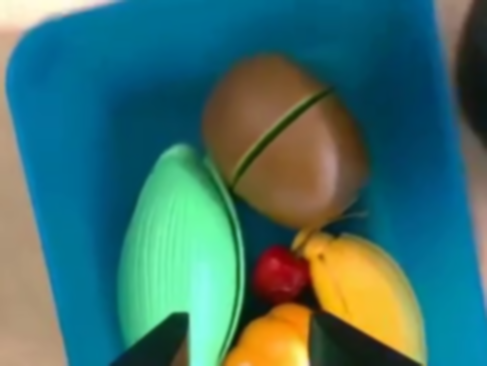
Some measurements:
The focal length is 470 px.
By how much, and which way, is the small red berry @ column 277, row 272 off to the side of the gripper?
15 mm to the right to line up with the small red berry @ column 277, row 272.

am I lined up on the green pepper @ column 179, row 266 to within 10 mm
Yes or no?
No

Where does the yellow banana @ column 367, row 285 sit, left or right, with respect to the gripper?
Right, I think.

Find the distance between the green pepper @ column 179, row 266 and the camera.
I'd estimate 164 mm.

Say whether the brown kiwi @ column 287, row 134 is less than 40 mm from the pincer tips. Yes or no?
No

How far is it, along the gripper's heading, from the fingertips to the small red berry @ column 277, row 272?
74 mm more.

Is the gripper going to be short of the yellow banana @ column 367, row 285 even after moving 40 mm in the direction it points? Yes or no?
Yes

